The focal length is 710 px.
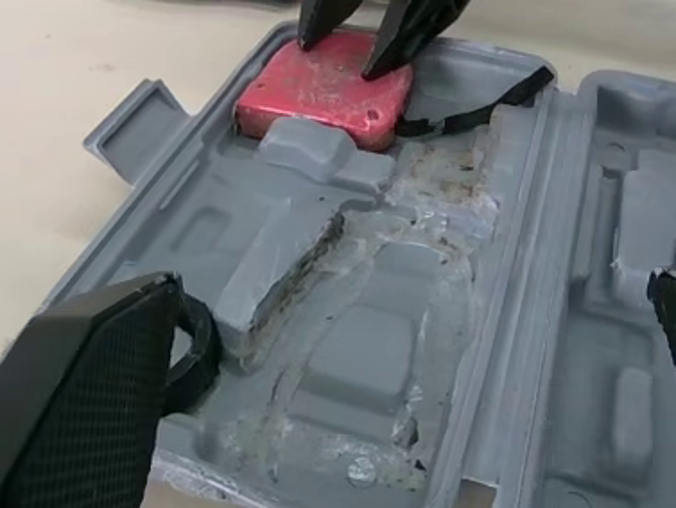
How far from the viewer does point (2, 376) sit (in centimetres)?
6.8

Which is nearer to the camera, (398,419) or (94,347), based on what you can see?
(94,347)

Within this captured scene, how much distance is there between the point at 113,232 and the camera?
220mm

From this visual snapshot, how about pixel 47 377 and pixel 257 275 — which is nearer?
pixel 47 377

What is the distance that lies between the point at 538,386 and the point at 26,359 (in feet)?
0.440

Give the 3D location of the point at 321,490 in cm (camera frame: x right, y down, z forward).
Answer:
(-0.4, 5.6, 16.8)

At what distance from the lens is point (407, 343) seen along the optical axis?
0.199 meters

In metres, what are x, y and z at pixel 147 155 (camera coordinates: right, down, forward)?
(-0.065, -0.033, 0.240)

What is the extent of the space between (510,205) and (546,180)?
0.056 ft

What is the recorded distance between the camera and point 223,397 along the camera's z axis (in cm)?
18.8

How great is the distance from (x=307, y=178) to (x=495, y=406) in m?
0.106

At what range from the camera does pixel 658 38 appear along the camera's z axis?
0.328 meters

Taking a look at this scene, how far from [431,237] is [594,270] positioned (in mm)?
52

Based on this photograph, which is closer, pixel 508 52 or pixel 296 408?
pixel 296 408

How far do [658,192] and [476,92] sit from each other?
87mm

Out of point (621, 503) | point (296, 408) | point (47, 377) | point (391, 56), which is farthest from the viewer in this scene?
point (391, 56)

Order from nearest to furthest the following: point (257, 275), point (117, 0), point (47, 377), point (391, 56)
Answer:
1. point (47, 377)
2. point (257, 275)
3. point (391, 56)
4. point (117, 0)

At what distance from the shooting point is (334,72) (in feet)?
0.899

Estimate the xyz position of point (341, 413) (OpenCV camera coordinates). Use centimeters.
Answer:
(0.0, 4.1, 18.4)

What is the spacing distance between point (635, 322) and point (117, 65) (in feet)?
0.802

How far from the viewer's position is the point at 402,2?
261 mm

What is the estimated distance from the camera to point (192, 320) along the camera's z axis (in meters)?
0.200

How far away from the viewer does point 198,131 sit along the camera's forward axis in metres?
0.255
